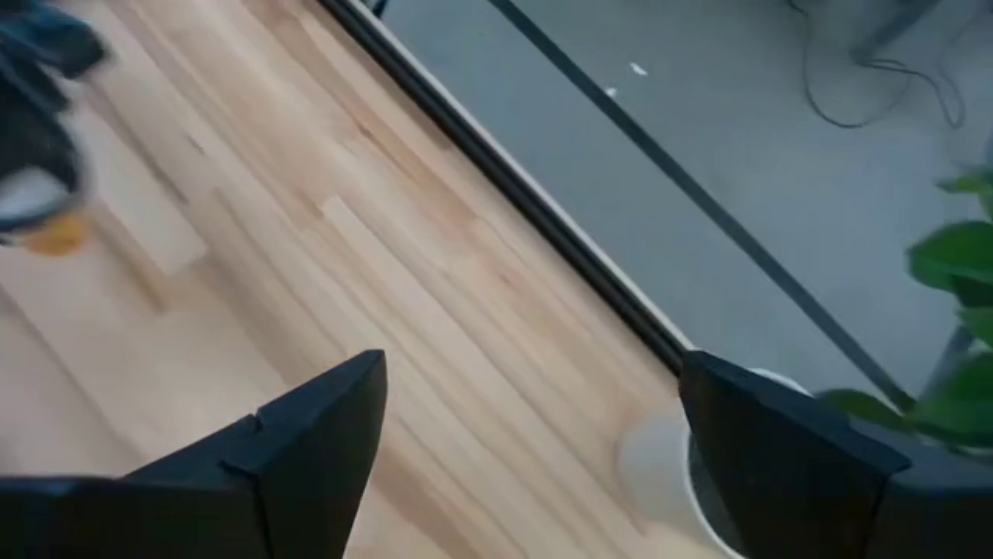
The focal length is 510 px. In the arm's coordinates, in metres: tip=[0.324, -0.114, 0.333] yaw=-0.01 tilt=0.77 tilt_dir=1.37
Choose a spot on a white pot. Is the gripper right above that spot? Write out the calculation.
White pot: pixel (667, 468)
Spot straight below the gripper: (431, 460)
Error right in the picture: about 0.158 m
Error up in the picture: about -0.009 m
Picture right, in the arm's axes = (cos(yaw), sin(yaw)) = (cos(-0.01), sin(-0.01)) = (1.000, -0.010)
Picture up, in the arm's axes = (-sin(yaw), cos(yaw)) = (0.010, 1.000)
Move = error right * picture right + error up * picture up = 0.158 * (1.000, -0.010) + (-0.009) * (0.010, 1.000) = (0.158, -0.011) m
New position = tip + move = (0.324, -0.114) + (0.158, -0.011) = (0.482, -0.125) m
Length of the move = sqrt(0.158^2 + (-0.011)^2) = 0.158 m
Lined up (within 0.02 m)? 0.158 >= 0.02, so no
